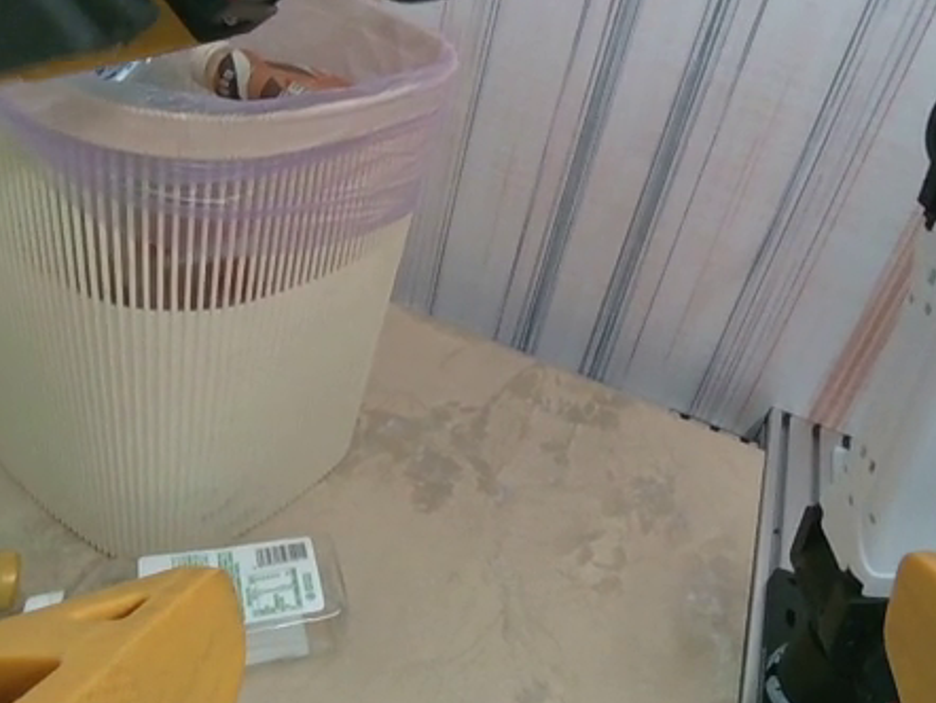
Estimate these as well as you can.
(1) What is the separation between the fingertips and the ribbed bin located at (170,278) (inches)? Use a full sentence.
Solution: The straight-line distance between the gripper tips and the ribbed bin is 13.0 in.
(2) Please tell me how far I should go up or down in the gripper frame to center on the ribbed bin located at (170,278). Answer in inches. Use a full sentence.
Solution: The up/down move of the end effector in its own frame that lines it up with the ribbed bin located at (170,278) is 3.4 in down.
